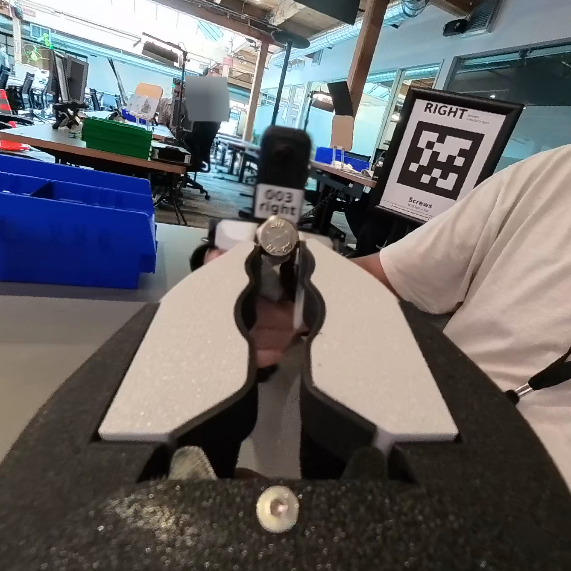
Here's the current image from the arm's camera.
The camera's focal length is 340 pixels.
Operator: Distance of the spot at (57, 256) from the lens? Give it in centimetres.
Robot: 37.5 cm
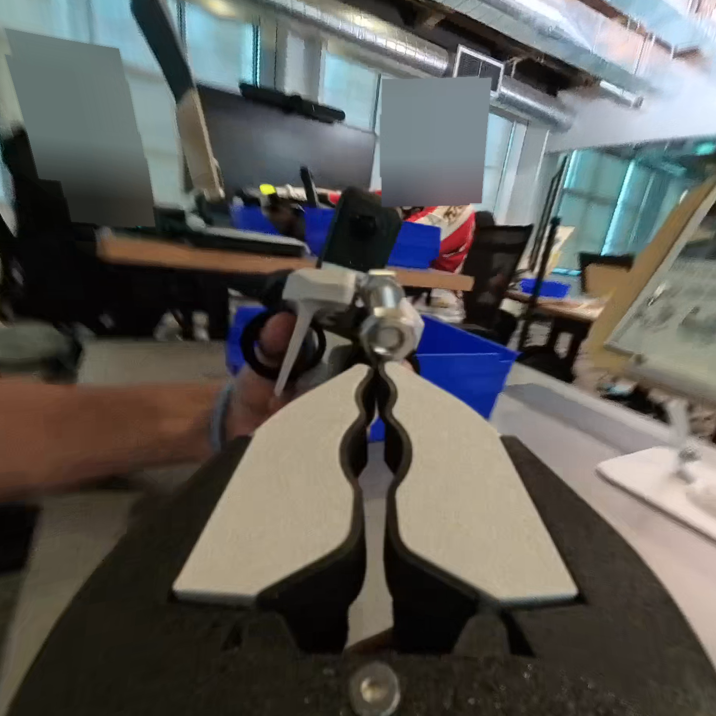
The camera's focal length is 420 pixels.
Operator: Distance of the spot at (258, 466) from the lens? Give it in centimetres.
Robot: 8.6 cm
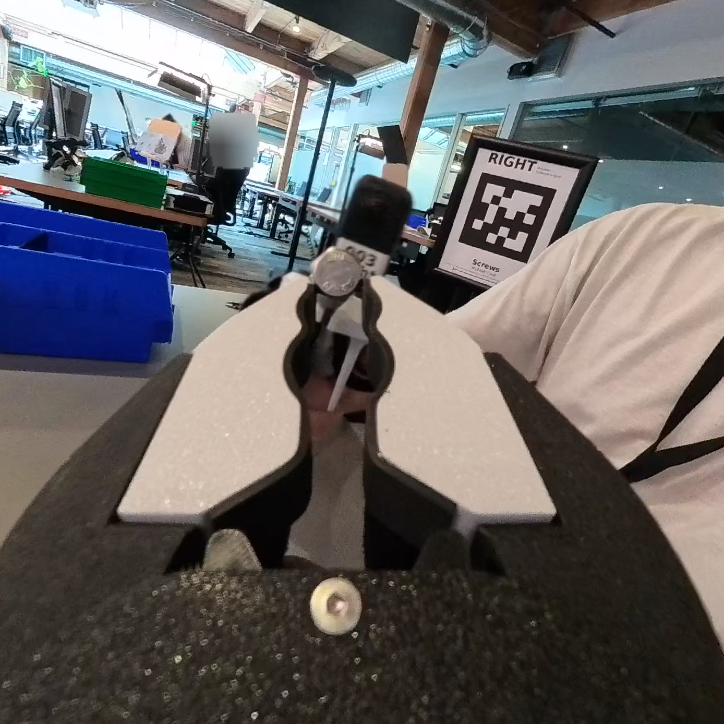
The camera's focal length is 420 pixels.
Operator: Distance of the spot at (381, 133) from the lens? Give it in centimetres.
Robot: 241.3 cm
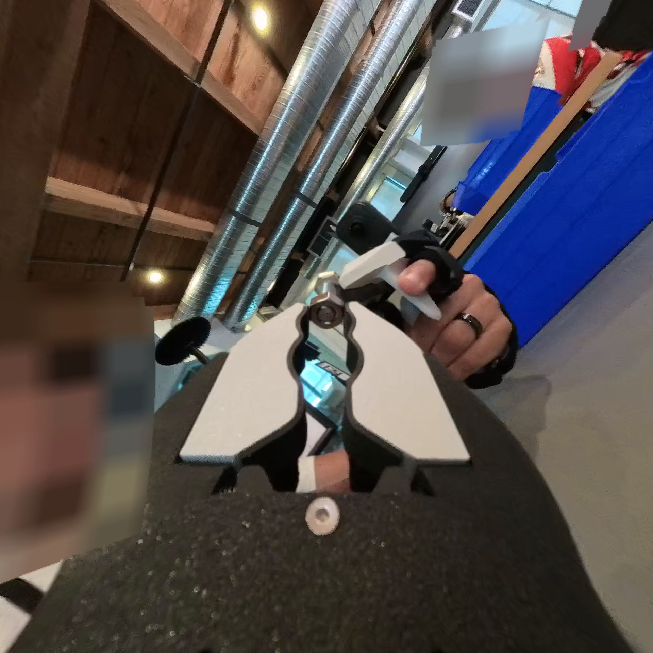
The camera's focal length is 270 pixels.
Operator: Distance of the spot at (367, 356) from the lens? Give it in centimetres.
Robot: 9.3 cm
